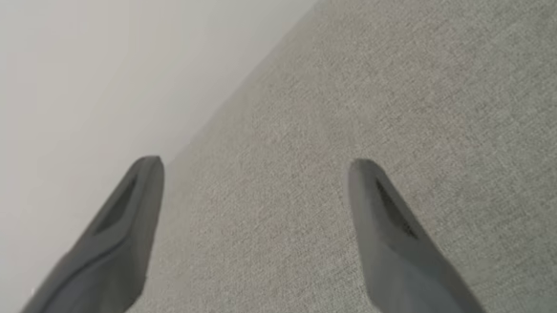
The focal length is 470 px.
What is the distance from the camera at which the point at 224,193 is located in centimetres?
34.3

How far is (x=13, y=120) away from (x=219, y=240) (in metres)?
0.494

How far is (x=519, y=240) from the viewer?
0.166 metres

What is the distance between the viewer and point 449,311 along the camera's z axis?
0.074 meters

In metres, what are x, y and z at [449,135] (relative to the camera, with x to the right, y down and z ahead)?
(0.071, -0.009, 0.203)

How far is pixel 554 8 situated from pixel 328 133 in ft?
0.411

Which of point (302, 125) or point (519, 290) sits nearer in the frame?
point (519, 290)

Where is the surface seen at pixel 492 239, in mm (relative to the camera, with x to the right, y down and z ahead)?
(74, 28, 173)

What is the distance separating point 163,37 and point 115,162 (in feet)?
0.757

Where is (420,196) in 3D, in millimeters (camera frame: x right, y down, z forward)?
(58, 16, 203)

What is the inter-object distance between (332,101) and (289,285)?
10.6 centimetres

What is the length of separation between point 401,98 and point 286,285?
0.109m

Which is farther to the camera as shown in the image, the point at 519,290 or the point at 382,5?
the point at 382,5

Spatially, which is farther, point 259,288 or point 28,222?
point 28,222

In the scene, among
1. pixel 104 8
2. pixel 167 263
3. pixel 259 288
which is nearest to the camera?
pixel 259 288

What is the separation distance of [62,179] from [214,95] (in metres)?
0.285

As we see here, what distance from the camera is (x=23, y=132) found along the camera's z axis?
67.3cm

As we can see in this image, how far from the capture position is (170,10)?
0.587 meters

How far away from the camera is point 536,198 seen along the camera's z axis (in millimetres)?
167

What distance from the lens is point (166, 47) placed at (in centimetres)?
61.9

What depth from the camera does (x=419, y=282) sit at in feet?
0.259

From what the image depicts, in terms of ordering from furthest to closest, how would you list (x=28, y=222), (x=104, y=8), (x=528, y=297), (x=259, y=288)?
(x=28, y=222) → (x=104, y=8) → (x=259, y=288) → (x=528, y=297)

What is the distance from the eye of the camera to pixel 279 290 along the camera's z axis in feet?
0.814
